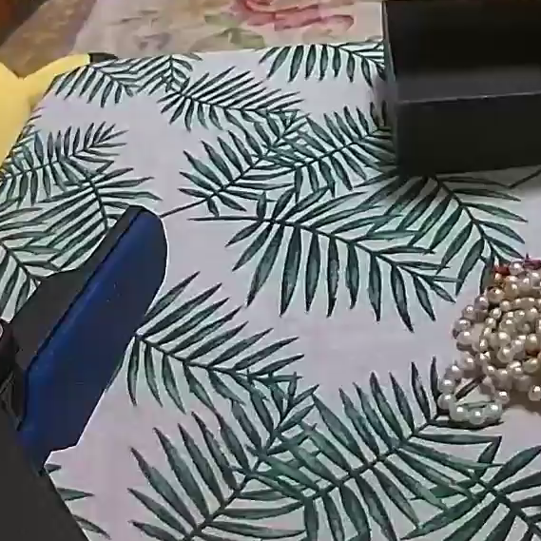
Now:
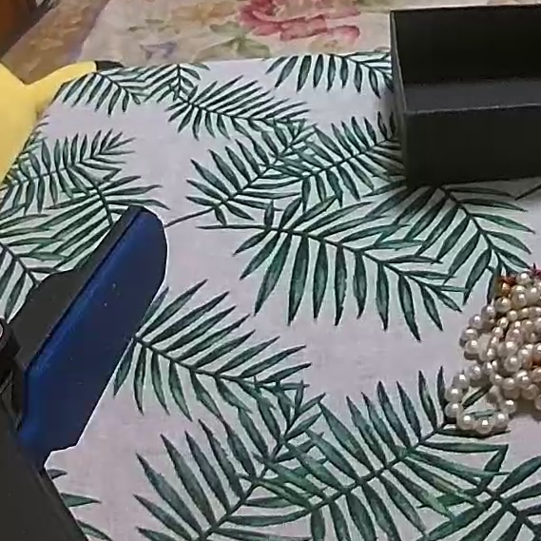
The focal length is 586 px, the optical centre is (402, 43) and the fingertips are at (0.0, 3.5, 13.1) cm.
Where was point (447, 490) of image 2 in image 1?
[440, 481]
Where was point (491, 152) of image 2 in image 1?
[483, 141]
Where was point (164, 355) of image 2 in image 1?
[157, 347]
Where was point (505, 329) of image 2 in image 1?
[498, 320]
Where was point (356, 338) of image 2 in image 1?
[348, 330]
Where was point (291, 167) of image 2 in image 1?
[283, 158]
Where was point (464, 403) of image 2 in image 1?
[457, 394]
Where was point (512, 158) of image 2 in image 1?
[504, 147]
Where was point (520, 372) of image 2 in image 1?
[513, 363]
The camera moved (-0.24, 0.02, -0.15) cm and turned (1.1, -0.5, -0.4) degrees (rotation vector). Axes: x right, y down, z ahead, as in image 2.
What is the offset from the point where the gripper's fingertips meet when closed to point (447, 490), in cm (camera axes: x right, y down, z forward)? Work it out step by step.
In image 1: (440, 481)
Lens distortion: too large to triangulate
Depth by eye ≈ 18.2 cm
Right of the camera ≈ 1.8 cm
Down from the camera ≈ 17.7 cm
From the fingertips = (right, down, depth) - fingertips = (1.8, 17.7, 18.2) - (0.0, 3.5, 13.1) = (1.8, 14.2, 5.1) cm
If I closed now, would that point be between the fingertips? no
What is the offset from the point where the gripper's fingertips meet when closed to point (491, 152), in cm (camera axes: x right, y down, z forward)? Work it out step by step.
In image 1: (483, 141)
Lens distortion: small
With the camera's turn undone = (483, 141) rotated by (-1.1, 0.5, 0.4) degrees = (488, 153)
Disparity in x = 488 - 491 = -3 px, too small to triangulate
Depth by eye ≈ 33.4 cm
Right of the camera = (x - centre x) · depth / focal length = (491 - 402) · 33.4 / 586 = 5.1 cm
Down from the camera = (y - centre y) · depth / focal length = (152 - 43) · 33.4 / 586 = 6.2 cm
From the fingertips = (right, down, depth) - fingertips = (5.1, 6.2, 33.4) - (0.0, 3.5, 13.1) = (5.1, 2.7, 20.3) cm
If I closed now, would that point be between the fingertips? no
